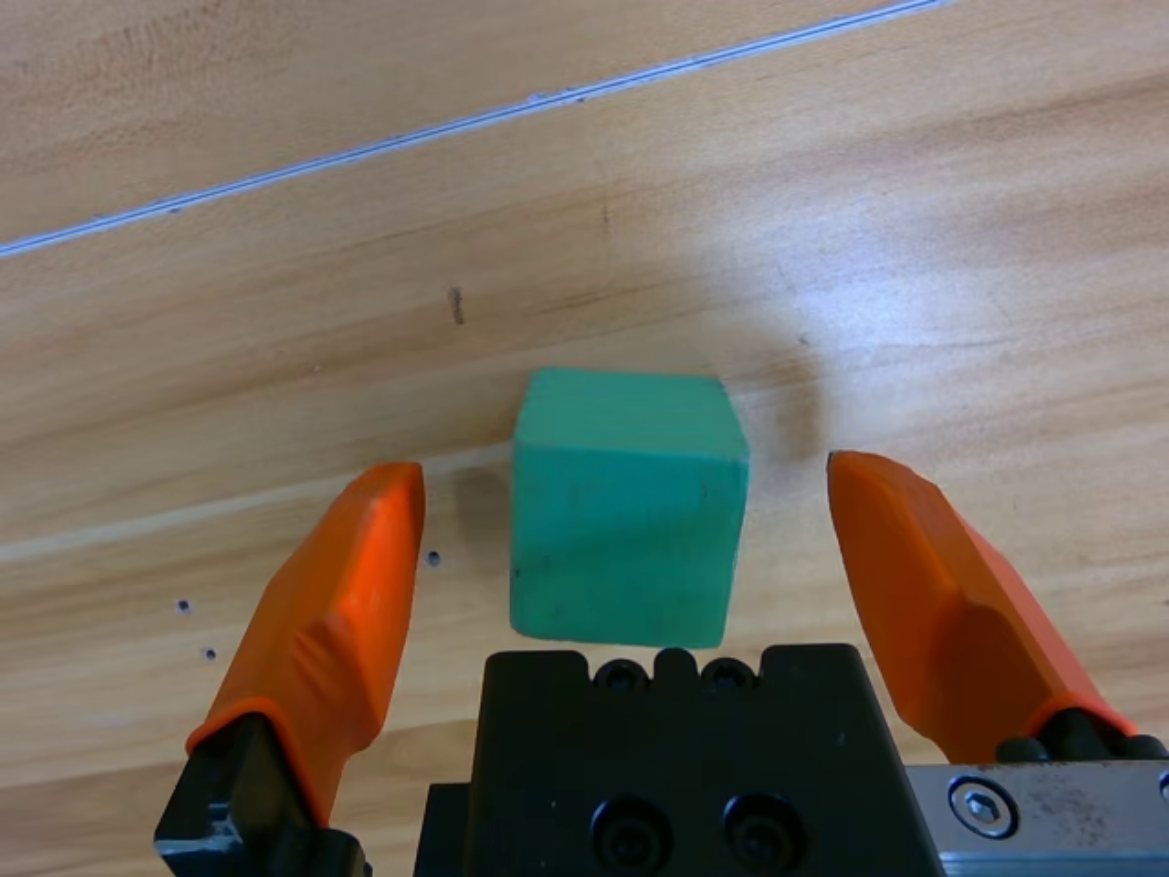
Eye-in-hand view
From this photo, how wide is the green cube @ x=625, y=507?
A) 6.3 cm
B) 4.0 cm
B)
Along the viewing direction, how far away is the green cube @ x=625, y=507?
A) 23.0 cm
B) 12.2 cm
B)
